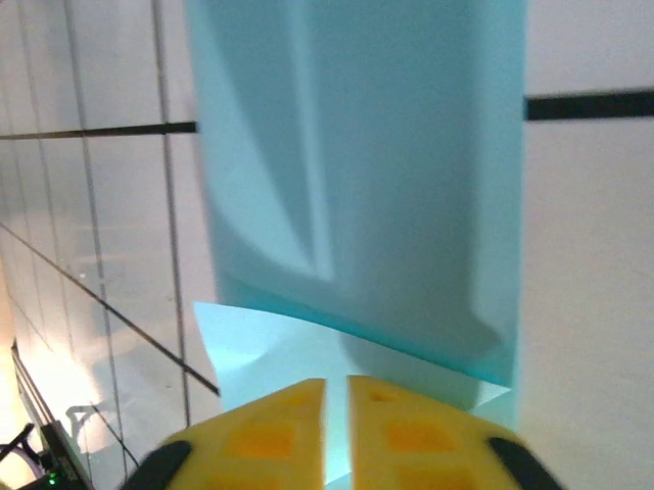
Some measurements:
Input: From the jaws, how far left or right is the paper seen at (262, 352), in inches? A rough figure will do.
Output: left: 1 inch
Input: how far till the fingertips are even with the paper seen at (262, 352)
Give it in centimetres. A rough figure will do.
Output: 3 centimetres
